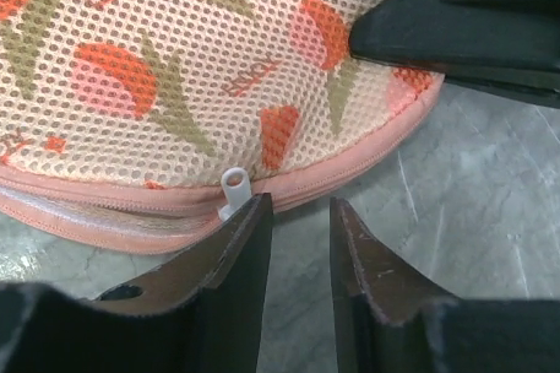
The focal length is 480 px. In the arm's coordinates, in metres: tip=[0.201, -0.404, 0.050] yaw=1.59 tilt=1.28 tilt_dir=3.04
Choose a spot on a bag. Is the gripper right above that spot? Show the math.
Bag: at (141, 11)
Spot straight below the gripper: (285, 215)
Offset right in the picture ≈ -0.055 m
Offset up in the picture ≈ 0.058 m
Picture right, in the arm's axes = (cos(yaw), sin(yaw)) = (cos(1.59), sin(1.59)) = (-0.019, 1.000)
Picture up, in the arm's axes = (-sin(yaw), cos(yaw)) = (-1.000, -0.019)
Move = offset right * picture right + offset up * picture up = -0.055 * (-0.019, 1.000) + 0.058 * (-1.000, -0.019) = (-0.057, -0.056) m
New position = tip + move = (0.201, -0.404) + (-0.057, -0.056) = (0.144, -0.460) m
Length of the move = sqrt((-0.057)^2 + (-0.056)^2) = 0.080 m
Lined up (within 0.02 m)? 0.080 >= 0.02, so no
